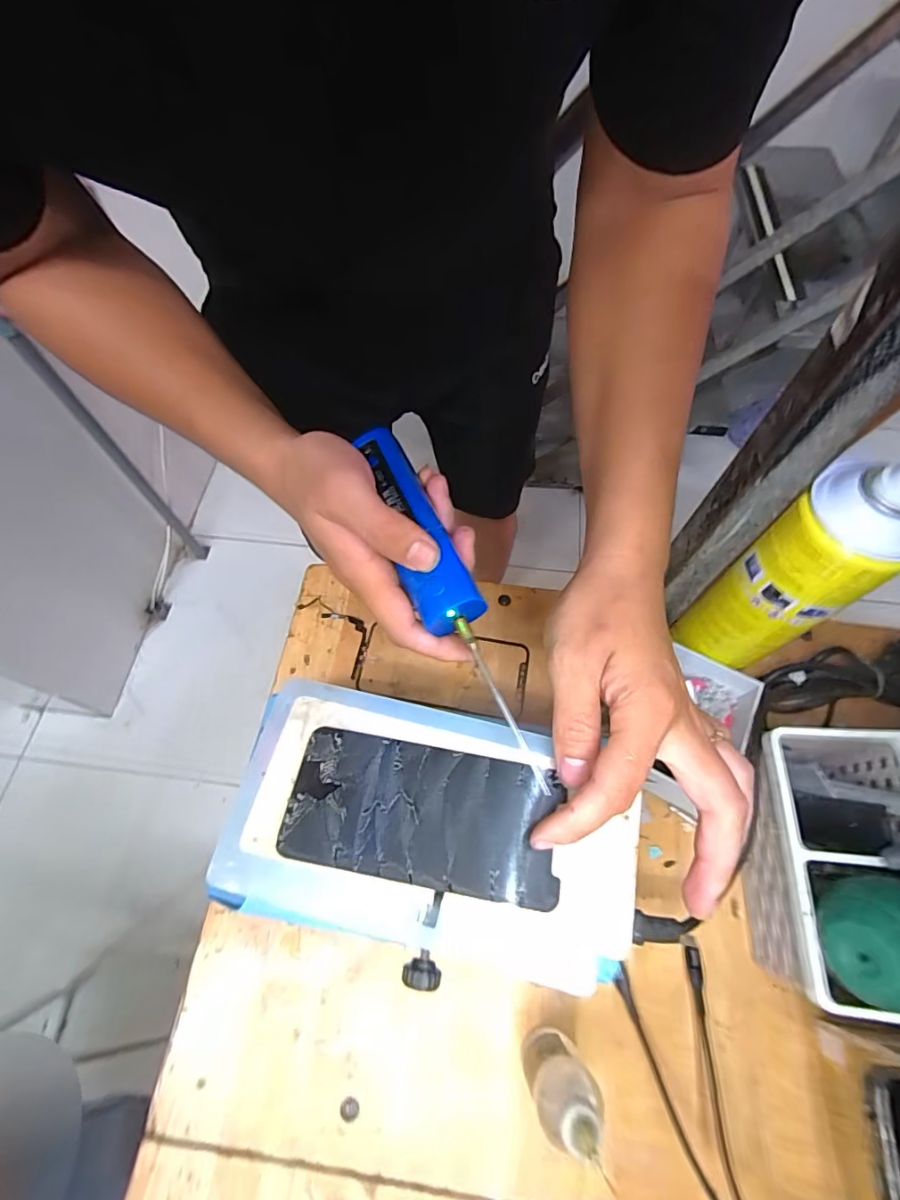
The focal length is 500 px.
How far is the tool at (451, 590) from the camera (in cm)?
27.9
